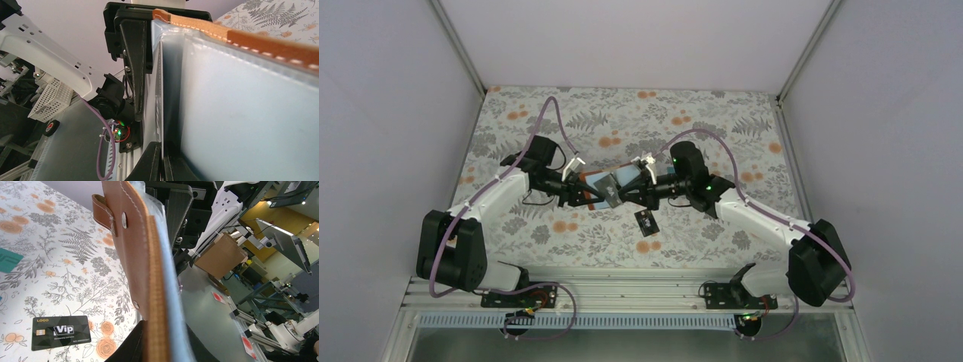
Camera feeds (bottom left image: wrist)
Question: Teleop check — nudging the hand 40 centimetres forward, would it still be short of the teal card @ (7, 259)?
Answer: Nope.

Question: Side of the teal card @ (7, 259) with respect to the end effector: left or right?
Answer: Left, no doubt.

